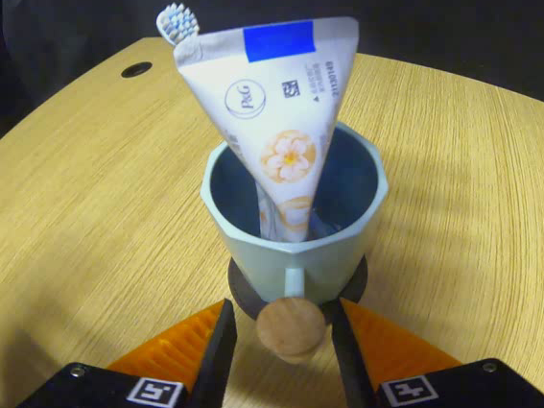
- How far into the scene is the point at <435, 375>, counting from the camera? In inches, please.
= 2.9
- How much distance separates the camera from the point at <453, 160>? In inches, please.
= 10.9
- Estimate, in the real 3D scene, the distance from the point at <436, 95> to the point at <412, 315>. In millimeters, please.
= 312
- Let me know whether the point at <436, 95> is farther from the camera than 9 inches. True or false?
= true
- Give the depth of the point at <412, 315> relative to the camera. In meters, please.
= 0.202
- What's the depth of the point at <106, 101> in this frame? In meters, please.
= 0.437
